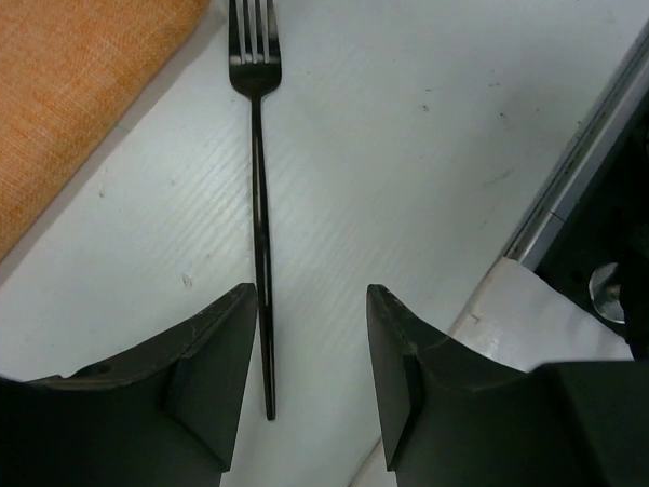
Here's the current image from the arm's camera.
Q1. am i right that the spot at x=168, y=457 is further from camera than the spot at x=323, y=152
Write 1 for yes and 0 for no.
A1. 0

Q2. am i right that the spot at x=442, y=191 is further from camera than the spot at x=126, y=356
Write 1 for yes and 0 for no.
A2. 1

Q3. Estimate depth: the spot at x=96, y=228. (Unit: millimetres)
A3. 198 millimeters

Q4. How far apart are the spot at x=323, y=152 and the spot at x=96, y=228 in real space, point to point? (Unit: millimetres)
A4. 113 millimeters

